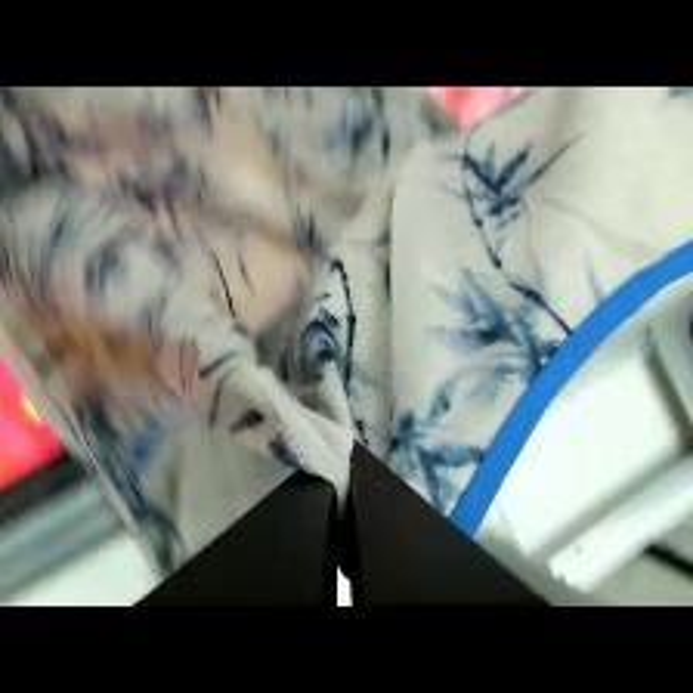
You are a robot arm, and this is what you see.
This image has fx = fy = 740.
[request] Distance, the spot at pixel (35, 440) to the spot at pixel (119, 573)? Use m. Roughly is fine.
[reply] 0.10 meters
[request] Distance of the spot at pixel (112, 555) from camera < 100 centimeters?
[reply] yes
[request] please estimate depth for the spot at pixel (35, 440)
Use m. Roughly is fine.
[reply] 0.46 meters
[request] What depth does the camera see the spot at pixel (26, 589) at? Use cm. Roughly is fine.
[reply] 46 centimeters
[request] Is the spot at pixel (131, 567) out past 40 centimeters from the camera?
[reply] yes
